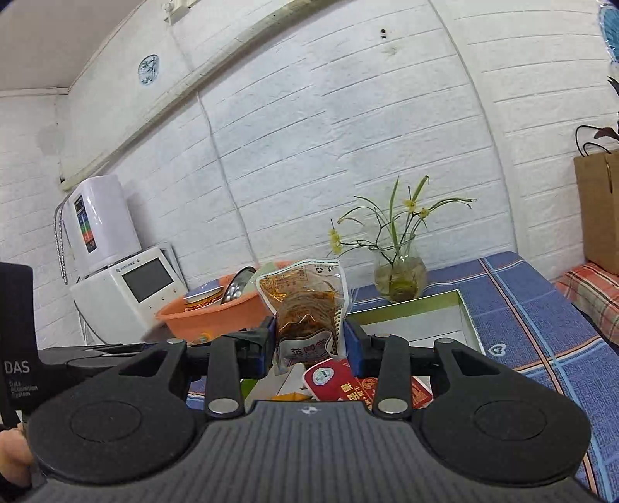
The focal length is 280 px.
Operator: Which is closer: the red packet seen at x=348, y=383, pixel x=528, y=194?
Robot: The red packet seen at x=348, y=383.
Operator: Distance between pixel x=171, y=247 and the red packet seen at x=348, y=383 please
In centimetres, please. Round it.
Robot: 79 centimetres.
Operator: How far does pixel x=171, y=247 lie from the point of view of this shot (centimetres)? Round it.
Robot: 88 centimetres.
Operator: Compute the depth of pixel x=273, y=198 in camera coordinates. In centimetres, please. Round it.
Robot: 72 centimetres.
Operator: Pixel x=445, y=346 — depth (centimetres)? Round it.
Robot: 8 centimetres.
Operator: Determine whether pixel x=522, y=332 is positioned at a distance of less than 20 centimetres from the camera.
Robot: No.
